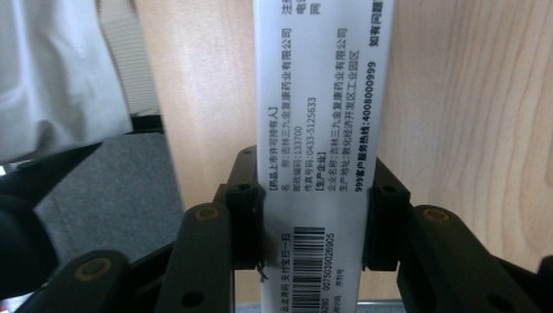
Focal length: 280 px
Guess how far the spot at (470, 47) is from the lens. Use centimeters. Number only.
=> 15.6
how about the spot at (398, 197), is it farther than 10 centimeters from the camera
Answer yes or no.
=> no
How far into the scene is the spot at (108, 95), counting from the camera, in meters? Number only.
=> 0.238
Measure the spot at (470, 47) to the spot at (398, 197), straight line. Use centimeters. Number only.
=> 13.2
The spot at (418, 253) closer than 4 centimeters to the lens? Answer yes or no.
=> no
